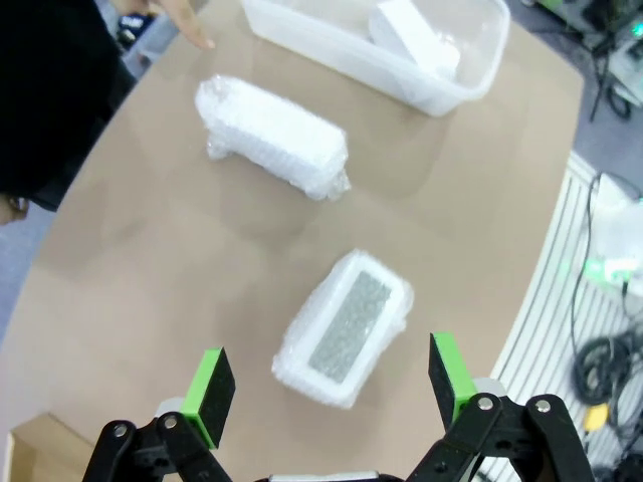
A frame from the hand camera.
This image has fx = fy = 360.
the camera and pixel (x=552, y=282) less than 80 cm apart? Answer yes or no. yes
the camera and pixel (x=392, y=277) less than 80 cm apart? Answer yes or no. yes
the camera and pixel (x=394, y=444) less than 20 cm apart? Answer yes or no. no
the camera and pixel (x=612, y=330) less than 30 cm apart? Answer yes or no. no
